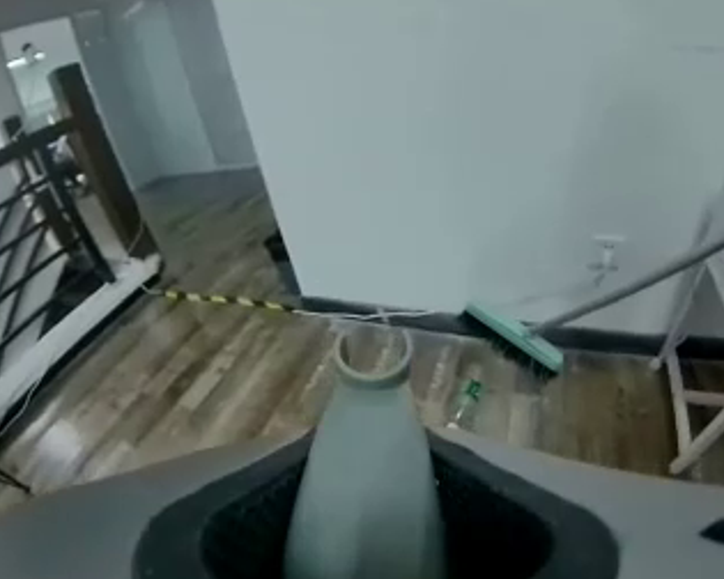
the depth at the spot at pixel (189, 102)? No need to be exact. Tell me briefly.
Its depth is about 326 cm.
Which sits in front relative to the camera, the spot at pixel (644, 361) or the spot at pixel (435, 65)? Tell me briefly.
The spot at pixel (435, 65) is closer.
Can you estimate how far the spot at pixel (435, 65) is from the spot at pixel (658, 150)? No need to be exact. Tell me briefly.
About 54 cm apart.
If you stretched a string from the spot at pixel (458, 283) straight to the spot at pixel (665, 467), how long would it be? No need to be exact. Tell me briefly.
Close to 77 cm.
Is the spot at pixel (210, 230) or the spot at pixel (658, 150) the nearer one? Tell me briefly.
The spot at pixel (658, 150) sits closer.
